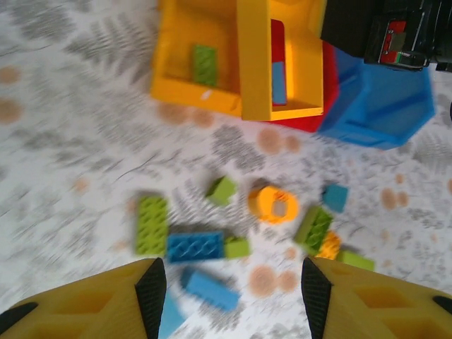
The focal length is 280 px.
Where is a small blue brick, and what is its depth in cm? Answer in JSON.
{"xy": [196, 282], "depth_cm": 29.4}
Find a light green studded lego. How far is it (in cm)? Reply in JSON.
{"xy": [152, 222], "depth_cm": 29.8}
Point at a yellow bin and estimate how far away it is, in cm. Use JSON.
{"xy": [231, 26], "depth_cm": 41.3}
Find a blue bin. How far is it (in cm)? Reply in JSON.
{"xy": [383, 104], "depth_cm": 47.7}
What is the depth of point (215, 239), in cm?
32.3
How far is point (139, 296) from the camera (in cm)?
7.0
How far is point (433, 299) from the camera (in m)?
0.06
